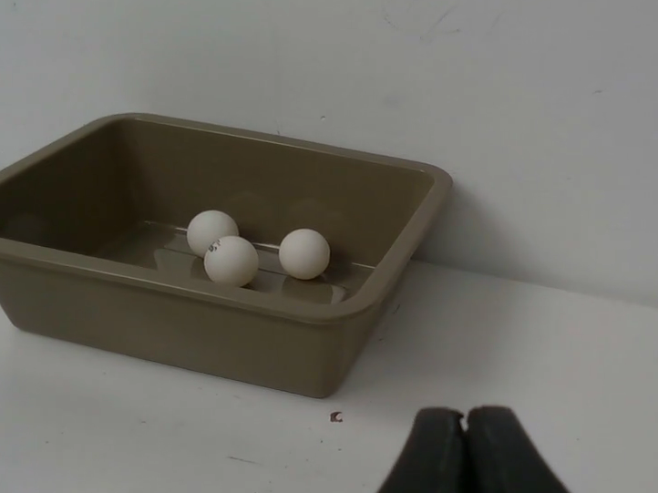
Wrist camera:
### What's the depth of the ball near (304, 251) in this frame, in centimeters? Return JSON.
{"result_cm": 64.7}

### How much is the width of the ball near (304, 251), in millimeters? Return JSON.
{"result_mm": 39}

